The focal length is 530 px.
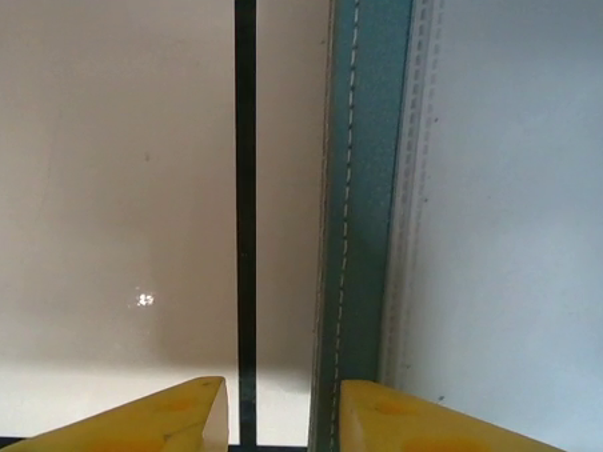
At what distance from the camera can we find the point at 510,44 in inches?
3.57

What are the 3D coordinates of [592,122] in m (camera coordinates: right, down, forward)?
(0.052, -0.019, 0.096)

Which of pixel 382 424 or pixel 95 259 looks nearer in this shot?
pixel 382 424

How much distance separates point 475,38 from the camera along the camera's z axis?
0.295 feet

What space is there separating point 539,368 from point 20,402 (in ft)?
0.37

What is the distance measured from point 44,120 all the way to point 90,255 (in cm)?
2.8

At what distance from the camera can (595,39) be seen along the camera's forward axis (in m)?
0.09

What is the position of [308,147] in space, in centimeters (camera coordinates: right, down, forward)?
(0.1, -1.5, 10.1)

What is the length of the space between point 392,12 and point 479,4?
1.5cm

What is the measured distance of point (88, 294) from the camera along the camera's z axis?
0.11m

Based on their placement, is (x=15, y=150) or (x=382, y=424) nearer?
(x=382, y=424)

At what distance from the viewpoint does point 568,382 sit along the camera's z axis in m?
0.11

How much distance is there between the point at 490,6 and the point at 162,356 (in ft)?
0.31

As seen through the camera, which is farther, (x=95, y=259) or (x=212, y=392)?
(x=95, y=259)

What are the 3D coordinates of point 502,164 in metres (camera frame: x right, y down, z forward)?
(0.037, -0.011, 0.098)

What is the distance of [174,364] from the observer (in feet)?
0.38

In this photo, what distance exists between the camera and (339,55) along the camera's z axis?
0.288ft

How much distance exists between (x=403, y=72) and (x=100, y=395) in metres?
0.09

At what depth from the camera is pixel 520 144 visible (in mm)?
97

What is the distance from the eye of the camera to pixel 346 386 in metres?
0.09

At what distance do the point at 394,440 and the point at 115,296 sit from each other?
6.7cm
